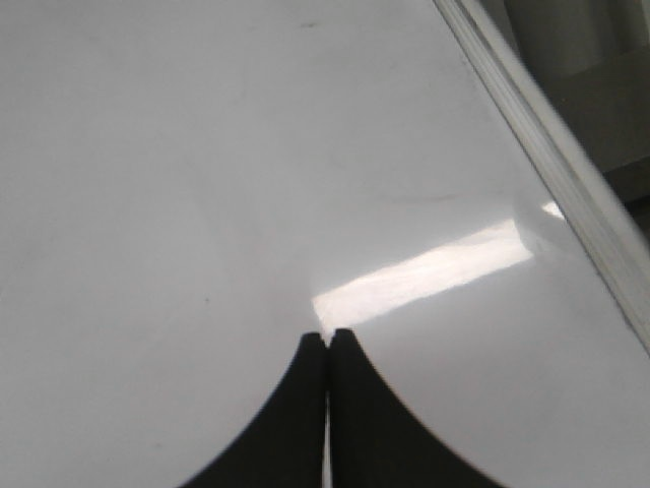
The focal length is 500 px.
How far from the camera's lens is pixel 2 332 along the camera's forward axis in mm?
279

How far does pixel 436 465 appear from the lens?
2.53 inches

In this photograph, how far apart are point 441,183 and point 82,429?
20.3 centimetres

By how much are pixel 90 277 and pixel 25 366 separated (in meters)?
0.055

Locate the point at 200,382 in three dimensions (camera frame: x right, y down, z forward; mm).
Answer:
(-58, 67, 225)

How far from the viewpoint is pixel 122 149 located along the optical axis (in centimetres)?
32.0

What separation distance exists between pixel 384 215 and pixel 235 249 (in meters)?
0.079

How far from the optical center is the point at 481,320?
19.7 centimetres

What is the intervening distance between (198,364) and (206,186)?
0.339 feet

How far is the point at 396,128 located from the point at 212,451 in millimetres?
176

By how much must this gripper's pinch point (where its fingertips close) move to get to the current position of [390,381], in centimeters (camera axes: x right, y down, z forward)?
(2.4, 2.7, 8.1)

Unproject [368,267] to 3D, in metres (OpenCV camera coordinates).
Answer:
(0.018, 0.016, 0.226)

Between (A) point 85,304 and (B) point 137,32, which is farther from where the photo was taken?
(B) point 137,32

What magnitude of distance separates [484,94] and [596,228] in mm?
90

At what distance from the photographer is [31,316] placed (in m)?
0.278

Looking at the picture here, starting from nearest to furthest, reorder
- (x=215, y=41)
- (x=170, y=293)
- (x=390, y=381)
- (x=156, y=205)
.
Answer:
(x=390, y=381)
(x=170, y=293)
(x=156, y=205)
(x=215, y=41)

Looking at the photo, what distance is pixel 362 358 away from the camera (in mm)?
97

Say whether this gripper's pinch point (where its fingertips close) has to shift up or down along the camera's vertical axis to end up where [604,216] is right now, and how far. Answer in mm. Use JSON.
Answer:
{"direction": "up", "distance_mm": 39}

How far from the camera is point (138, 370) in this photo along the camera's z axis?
0.782ft

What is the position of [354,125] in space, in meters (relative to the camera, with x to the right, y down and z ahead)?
(0.014, -0.059, 0.271)

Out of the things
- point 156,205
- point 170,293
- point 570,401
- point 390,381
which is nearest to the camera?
point 570,401

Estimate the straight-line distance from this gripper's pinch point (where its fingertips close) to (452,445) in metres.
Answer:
0.089

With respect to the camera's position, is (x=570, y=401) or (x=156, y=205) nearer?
(x=570, y=401)

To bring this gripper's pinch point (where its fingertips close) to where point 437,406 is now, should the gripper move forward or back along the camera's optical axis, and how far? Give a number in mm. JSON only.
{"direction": "forward", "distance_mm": 71}

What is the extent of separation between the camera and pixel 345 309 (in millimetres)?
219

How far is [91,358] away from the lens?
251mm

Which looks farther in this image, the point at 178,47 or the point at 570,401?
the point at 178,47
